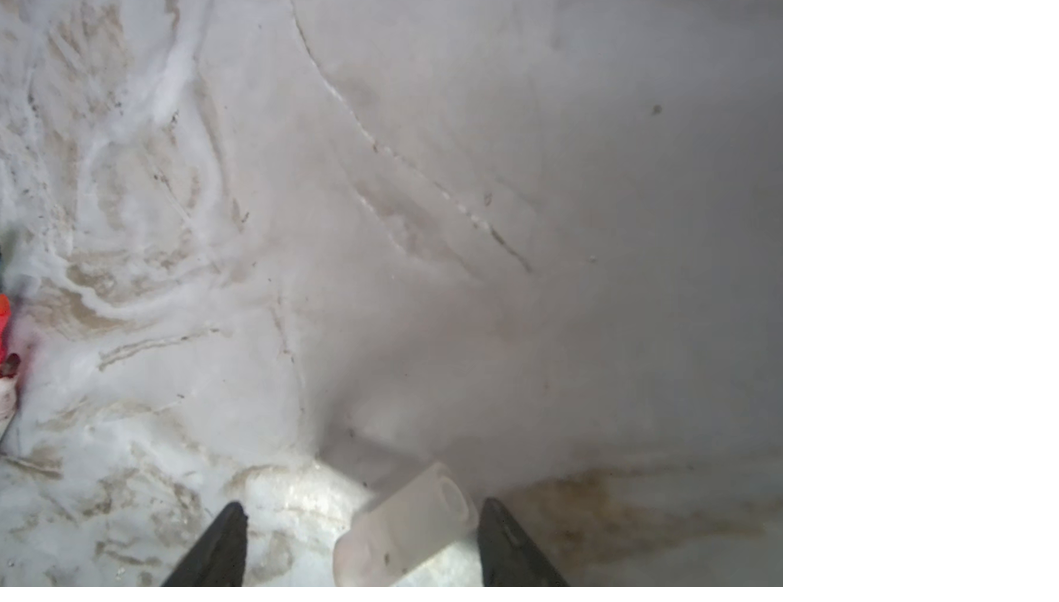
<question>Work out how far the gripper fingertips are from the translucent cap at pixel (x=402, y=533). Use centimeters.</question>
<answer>1.2</answer>
